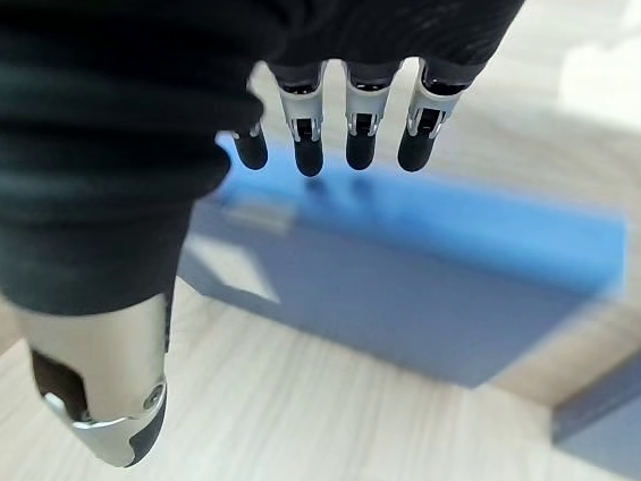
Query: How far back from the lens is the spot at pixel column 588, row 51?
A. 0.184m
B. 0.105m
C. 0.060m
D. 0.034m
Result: A.
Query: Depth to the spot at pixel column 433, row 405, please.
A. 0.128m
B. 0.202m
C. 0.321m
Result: C.
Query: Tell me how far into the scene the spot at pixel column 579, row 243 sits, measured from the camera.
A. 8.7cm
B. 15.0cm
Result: B.
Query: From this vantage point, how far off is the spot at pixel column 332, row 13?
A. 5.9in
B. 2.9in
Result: B.
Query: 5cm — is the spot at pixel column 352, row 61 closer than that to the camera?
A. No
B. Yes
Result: A.
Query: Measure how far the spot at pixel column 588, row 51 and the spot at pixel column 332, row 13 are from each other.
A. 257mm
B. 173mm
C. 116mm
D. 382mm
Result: B.
